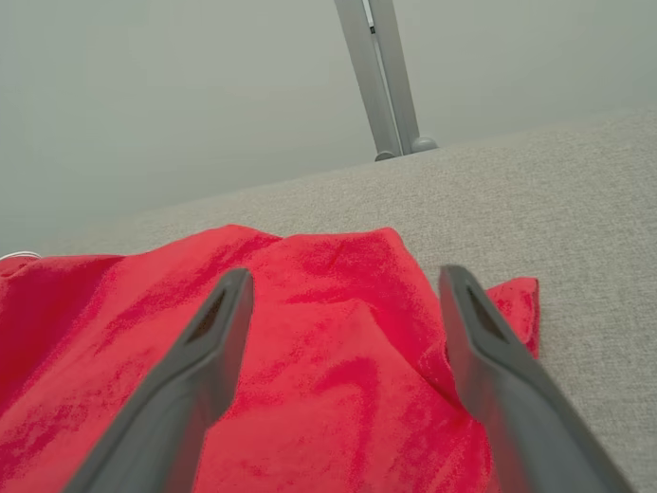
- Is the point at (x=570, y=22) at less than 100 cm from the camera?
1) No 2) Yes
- 2) Yes
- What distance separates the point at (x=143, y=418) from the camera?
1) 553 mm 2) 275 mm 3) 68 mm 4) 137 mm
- 3) 68 mm
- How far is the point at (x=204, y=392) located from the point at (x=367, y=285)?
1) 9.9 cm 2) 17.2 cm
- 2) 17.2 cm
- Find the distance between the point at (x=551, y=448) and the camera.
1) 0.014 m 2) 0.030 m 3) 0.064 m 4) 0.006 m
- 3) 0.064 m
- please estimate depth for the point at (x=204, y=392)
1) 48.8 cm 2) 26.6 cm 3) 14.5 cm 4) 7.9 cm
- 4) 7.9 cm
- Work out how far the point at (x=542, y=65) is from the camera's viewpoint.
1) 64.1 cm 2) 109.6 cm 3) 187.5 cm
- 1) 64.1 cm
